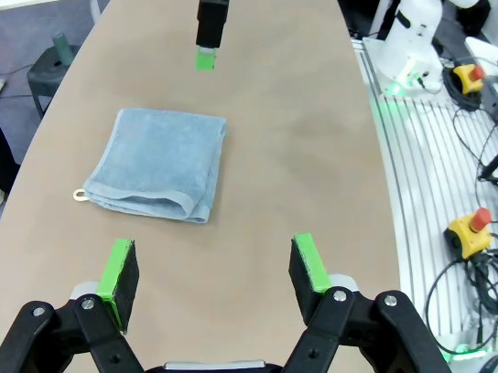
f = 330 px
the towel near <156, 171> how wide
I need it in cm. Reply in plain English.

About 18.1 cm across.

